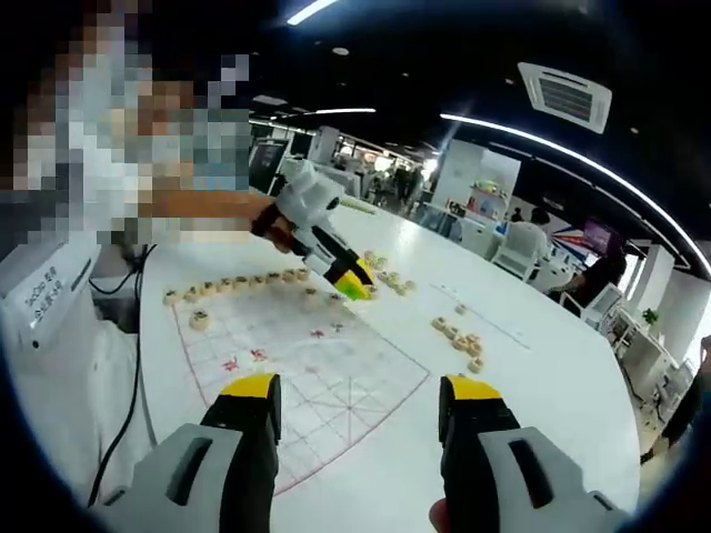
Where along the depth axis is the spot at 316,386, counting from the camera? 0.23 m
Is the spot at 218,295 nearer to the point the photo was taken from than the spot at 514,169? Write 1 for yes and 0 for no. 1
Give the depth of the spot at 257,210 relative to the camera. 0.32 m
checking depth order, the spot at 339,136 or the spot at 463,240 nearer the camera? The spot at 463,240
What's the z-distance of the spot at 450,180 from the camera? 4.45 m
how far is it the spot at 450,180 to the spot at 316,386 5.07 m
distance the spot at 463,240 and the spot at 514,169 1.82 m
